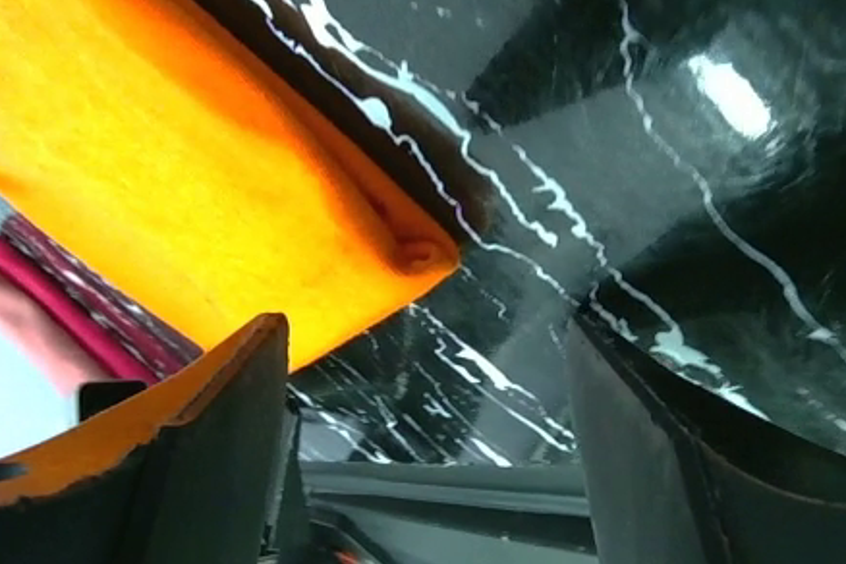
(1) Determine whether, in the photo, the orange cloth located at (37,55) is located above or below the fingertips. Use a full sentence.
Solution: The orange cloth located at (37,55) appears above the fingertips in the photo.
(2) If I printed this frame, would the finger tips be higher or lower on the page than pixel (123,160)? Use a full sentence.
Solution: The finger tips are lower in the frame.
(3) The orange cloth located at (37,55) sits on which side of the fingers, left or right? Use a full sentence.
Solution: To line up with the orange cloth, the gripper must shift left.
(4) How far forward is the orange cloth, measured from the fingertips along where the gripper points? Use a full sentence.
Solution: Only counting the approach direction, the orange cloth is forward of the fingertip plane by 73 mm.
